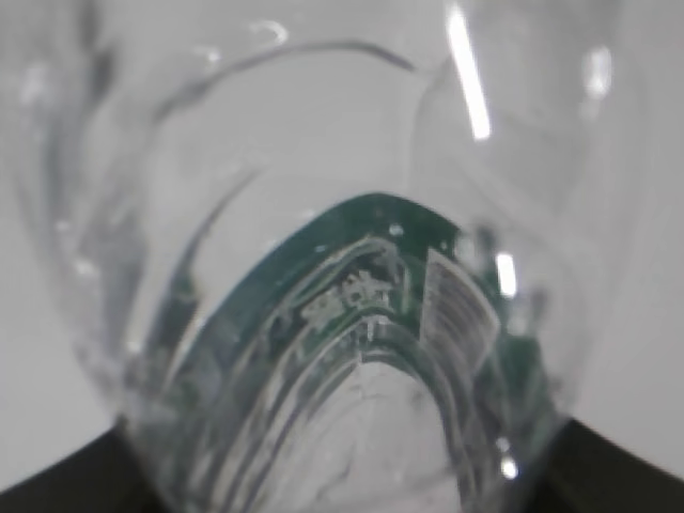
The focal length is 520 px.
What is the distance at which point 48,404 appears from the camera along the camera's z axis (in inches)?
14.47

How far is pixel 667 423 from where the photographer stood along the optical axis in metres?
0.31

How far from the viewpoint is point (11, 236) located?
30.3 centimetres

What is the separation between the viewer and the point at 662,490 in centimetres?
6.1

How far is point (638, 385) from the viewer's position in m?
0.32

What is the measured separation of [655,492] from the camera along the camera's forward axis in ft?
0.20

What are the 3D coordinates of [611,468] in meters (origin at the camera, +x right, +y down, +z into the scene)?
(0.034, 0.029, 0.067)

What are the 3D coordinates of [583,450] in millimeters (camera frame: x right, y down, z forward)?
(33, 29, 72)

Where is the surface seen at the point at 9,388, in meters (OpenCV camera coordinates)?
(-0.216, 0.097, 0.340)

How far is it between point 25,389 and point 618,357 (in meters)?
0.38

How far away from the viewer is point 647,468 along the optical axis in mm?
68

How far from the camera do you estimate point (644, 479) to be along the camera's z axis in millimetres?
64

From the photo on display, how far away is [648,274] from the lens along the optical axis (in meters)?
0.33
